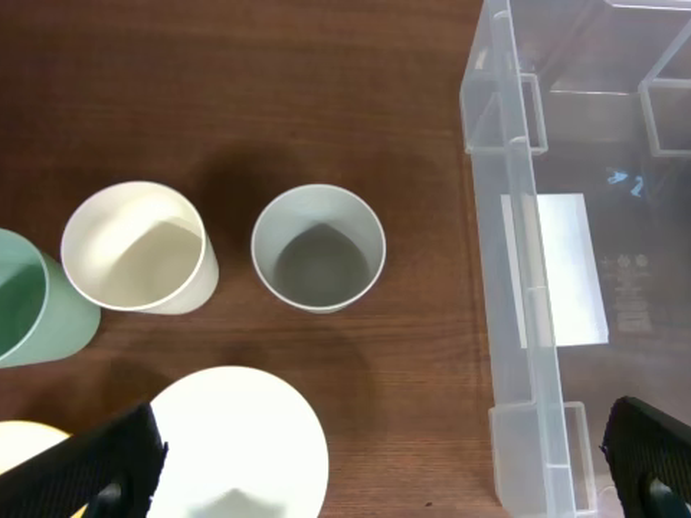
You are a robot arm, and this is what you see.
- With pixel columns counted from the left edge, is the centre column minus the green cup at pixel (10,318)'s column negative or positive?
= positive
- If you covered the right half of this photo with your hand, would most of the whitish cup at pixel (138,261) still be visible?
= yes
